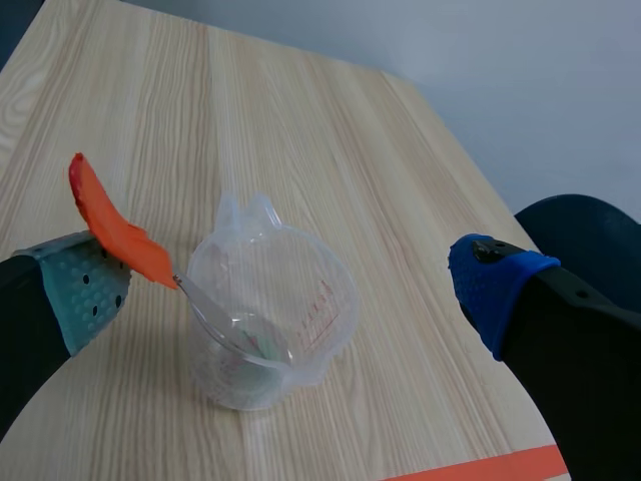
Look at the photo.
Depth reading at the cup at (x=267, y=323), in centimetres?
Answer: 28.9
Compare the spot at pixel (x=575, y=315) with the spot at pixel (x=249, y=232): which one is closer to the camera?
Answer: spot at pixel (x=575, y=315)
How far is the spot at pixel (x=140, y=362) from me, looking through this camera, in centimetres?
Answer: 23.9
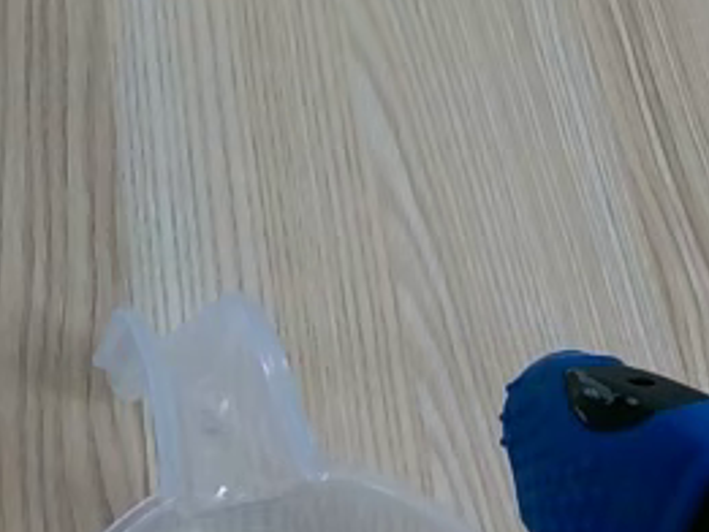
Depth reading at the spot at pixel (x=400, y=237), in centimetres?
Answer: 31.5
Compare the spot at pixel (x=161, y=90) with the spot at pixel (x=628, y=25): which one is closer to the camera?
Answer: spot at pixel (x=161, y=90)
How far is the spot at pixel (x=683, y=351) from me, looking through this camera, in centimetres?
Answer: 32.8
